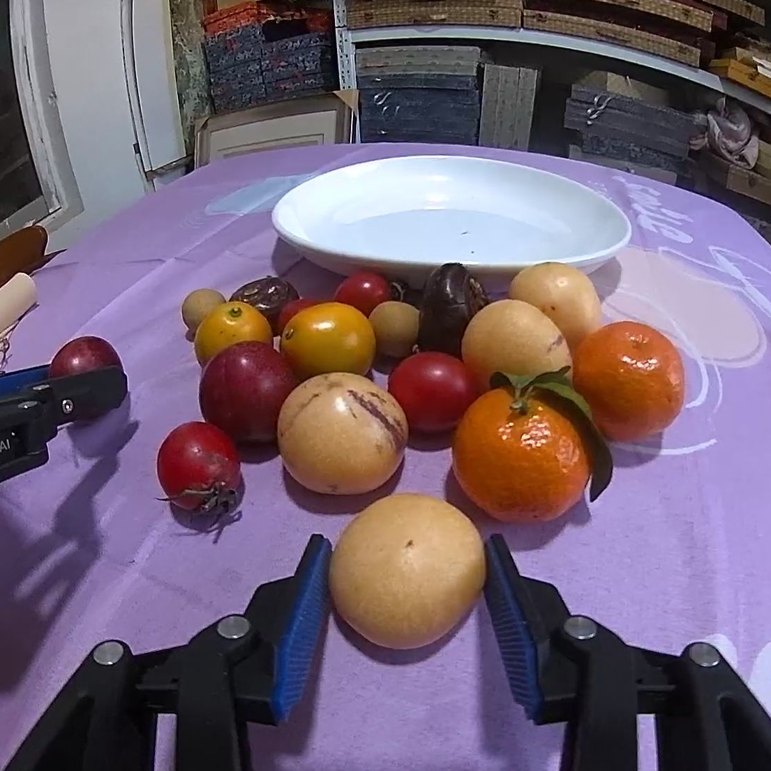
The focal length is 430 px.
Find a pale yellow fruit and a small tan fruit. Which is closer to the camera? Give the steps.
Pale yellow fruit: pixel (409, 559), depth ≈ 10.3 cm
Small tan fruit: pixel (510, 335), depth ≈ 14.5 cm
Compare the depths: 10.3 < 14.5
Closer: pale yellow fruit
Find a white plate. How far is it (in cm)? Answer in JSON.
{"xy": [402, 218], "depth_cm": 30.9}
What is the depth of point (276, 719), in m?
0.060
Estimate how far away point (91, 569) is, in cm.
13.0
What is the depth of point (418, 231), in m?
0.287
